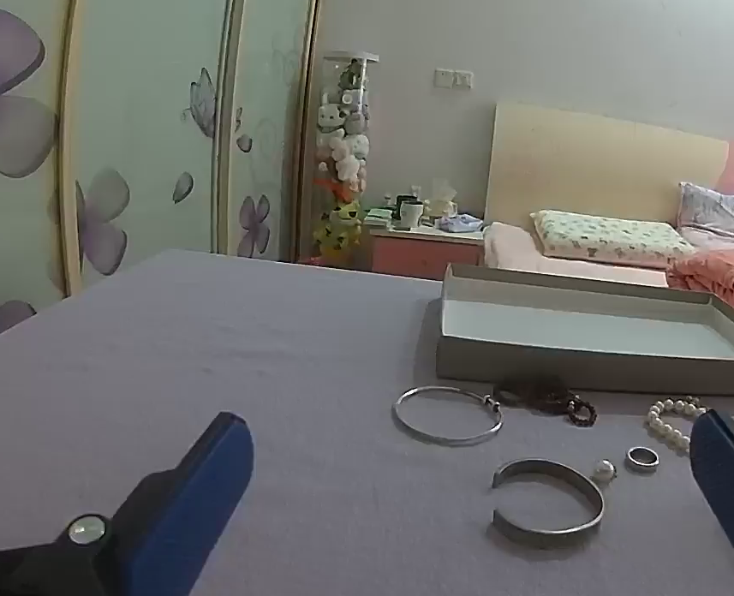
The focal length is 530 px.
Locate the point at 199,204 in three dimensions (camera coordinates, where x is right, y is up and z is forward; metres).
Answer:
(-0.528, 0.280, 1.567)

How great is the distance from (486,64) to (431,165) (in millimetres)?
544

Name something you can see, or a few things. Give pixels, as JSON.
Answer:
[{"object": "white pearl bracelet", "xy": [673, 419]}, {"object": "open silver cuff bangle", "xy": [550, 503]}]

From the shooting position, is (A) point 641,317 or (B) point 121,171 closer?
(A) point 641,317

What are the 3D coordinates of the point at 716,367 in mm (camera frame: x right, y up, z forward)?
(278, -61, 354)

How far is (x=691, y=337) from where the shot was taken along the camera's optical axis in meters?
0.48

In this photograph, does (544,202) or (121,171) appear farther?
(544,202)

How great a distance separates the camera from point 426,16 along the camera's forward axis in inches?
86.07

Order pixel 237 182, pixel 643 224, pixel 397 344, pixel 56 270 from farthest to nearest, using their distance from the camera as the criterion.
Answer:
1. pixel 643 224
2. pixel 237 182
3. pixel 56 270
4. pixel 397 344

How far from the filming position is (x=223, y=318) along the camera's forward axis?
1.603 ft

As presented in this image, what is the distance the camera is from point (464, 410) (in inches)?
14.01

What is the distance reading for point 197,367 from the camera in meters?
0.39

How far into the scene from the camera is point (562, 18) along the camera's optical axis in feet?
6.82

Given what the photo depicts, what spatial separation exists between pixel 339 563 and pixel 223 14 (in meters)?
1.64

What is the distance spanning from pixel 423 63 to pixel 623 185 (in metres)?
1.10

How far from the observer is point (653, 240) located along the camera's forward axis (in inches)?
75.45

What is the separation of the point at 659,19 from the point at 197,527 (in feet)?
8.96

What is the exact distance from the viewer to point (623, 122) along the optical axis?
2.13m
